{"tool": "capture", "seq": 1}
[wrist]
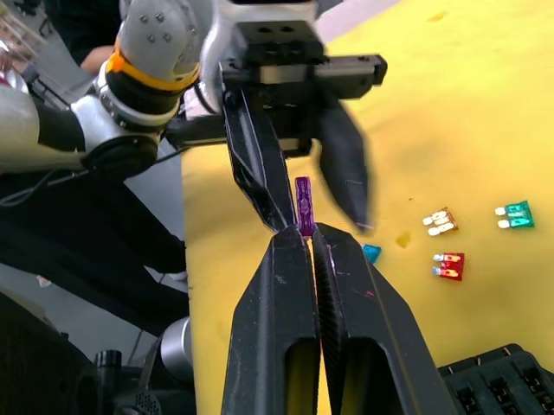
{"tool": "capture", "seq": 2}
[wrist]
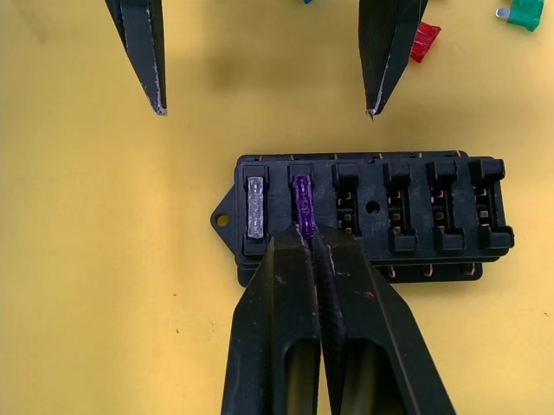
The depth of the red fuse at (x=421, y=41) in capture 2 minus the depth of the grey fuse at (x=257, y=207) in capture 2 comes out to 4.1 cm.
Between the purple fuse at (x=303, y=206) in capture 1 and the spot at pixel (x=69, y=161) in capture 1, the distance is 25.6 cm.
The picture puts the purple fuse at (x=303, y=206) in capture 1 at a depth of 10.3 cm.
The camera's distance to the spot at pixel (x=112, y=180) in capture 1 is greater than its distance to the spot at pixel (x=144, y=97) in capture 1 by 5.6 cm.
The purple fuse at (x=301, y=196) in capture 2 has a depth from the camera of 10.8 cm.
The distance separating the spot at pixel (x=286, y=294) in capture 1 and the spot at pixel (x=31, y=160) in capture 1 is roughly 28.2 cm.
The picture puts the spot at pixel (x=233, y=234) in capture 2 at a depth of 12.2 cm.
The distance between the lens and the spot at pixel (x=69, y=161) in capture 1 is 27.9 cm.
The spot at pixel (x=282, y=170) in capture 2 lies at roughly 11.2 cm from the camera.
